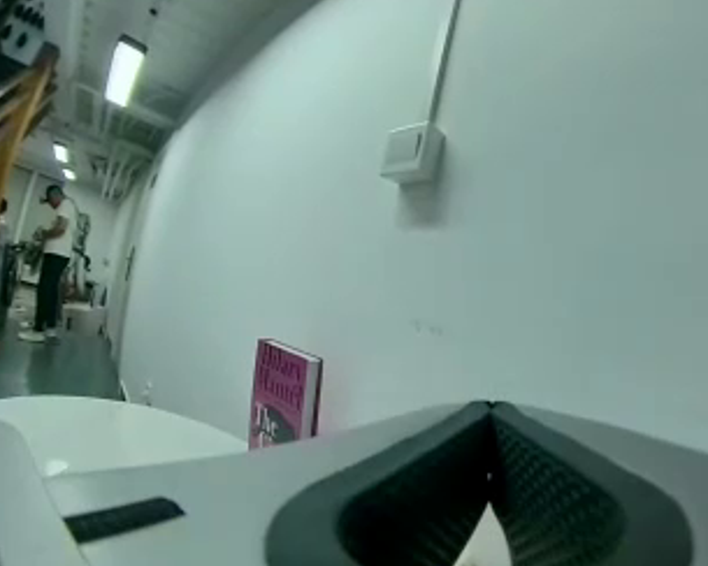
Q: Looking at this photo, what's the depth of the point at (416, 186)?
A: 54.2 centimeters
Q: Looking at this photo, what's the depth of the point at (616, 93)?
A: 29.7 centimeters
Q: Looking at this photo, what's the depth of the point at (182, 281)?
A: 161.2 centimeters
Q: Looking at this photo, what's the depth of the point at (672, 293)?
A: 23.9 centimeters
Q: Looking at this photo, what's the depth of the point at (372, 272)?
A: 59.1 centimeters
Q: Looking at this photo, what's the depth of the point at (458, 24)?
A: 53.5 centimeters
